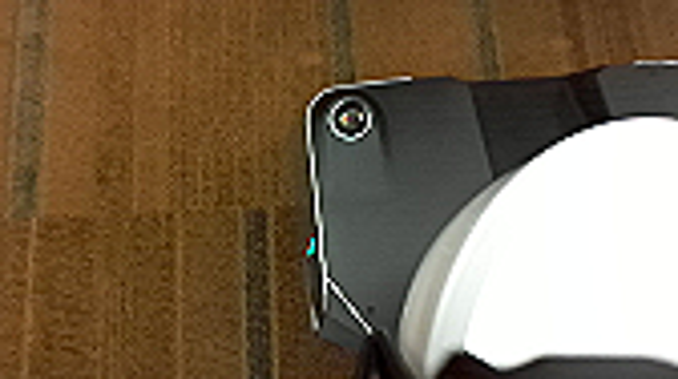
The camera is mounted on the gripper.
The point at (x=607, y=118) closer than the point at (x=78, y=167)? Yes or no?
Yes
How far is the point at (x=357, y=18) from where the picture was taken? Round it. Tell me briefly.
About 80 cm.
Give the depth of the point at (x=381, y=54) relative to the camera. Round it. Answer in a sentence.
The depth is 80 cm.
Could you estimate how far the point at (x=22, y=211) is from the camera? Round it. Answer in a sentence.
Its depth is about 69 cm.
